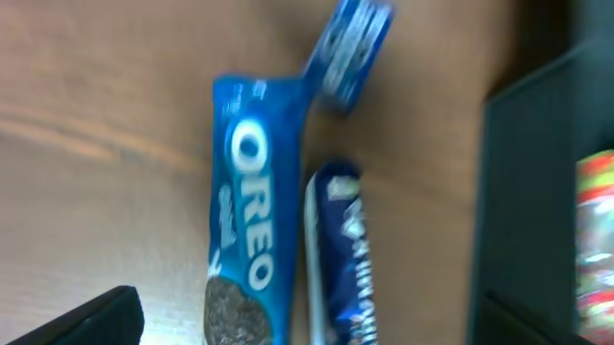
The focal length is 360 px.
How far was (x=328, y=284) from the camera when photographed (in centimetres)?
20.3

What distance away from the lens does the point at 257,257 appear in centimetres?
17.8

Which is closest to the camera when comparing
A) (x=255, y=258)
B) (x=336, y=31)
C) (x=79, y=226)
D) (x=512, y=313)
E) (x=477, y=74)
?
(x=512, y=313)

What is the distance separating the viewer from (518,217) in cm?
21.3

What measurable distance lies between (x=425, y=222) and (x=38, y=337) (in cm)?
21.9

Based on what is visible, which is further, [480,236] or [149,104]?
[480,236]

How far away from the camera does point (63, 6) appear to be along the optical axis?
223mm

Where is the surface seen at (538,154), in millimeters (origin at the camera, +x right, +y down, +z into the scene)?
(134, -10, 208)

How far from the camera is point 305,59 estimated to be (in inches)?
9.74

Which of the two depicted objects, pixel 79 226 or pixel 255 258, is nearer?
pixel 255 258

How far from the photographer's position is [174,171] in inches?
8.55

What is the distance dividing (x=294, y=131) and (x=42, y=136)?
145 millimetres

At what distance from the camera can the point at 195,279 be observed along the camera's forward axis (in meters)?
0.21

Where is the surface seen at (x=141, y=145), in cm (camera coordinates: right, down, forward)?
(-9.9, -1.6, 21.6)

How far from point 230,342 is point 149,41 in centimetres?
18.5

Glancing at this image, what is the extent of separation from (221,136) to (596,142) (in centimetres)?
28.4

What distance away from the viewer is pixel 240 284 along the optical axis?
17.3cm

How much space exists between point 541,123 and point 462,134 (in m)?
0.06

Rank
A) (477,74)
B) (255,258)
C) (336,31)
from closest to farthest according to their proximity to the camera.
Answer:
(255,258)
(336,31)
(477,74)

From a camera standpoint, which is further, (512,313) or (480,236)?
(480,236)

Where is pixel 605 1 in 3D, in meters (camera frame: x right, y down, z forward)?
(0.162, -0.093, 0.197)

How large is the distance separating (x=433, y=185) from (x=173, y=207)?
0.17 meters

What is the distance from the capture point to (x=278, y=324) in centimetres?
17.6
